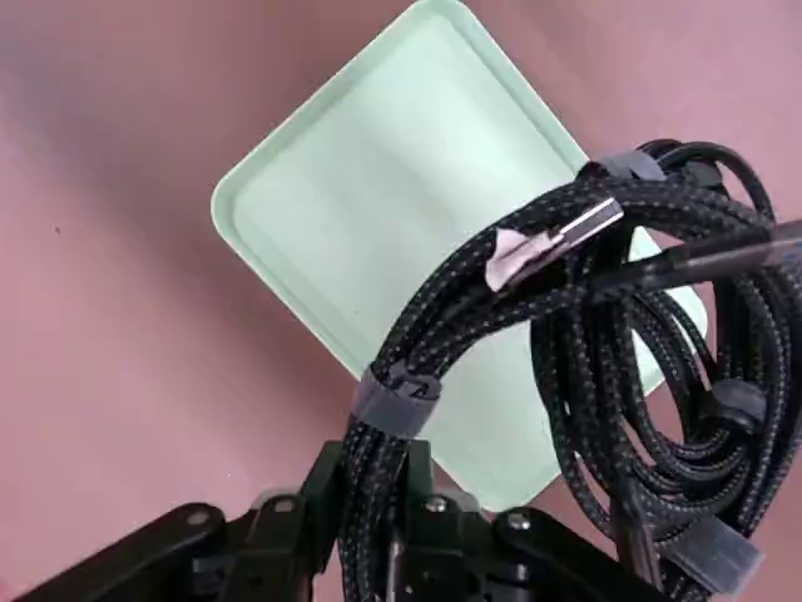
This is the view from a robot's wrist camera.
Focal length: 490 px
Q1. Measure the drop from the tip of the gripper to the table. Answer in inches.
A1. 10.3

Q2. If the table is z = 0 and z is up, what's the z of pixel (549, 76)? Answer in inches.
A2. 0.0

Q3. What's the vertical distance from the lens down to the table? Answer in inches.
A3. 16.1

